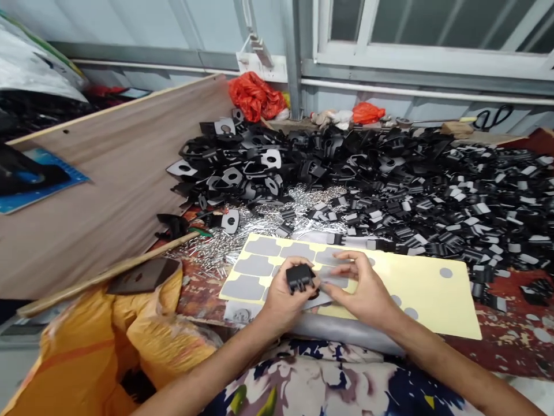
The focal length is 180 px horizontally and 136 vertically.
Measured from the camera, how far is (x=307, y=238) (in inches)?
17.46

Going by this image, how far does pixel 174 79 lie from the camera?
83.0 cm

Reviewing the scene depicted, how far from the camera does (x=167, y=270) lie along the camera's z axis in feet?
1.456

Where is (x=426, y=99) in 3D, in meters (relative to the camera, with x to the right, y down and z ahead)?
(0.554, -0.540, 0.551)

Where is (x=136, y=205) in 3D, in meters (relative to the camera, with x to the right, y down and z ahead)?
(-0.289, -0.007, 0.479)

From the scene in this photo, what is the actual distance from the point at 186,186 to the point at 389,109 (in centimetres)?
81.0

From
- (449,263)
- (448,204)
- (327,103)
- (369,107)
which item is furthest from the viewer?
(327,103)

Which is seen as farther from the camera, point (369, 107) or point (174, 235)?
point (369, 107)

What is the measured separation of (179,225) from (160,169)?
0.180m

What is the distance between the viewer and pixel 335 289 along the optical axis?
26.1cm

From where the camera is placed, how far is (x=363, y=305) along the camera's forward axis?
0.222 metres

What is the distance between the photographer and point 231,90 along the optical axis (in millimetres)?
640

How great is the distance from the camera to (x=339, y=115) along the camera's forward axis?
625 mm

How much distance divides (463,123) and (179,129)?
0.953m

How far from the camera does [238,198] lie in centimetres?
53.9

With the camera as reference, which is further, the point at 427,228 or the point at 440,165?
the point at 440,165

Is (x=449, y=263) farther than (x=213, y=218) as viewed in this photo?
No

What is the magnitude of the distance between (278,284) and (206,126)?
54.0 cm

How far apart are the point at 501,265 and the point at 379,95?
2.689 feet

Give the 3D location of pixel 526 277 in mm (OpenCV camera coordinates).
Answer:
(575, 217, 293)

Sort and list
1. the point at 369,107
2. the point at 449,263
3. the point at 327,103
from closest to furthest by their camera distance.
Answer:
1. the point at 449,263
2. the point at 369,107
3. the point at 327,103

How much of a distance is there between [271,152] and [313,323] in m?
0.522

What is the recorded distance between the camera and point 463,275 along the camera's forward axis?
0.293 m
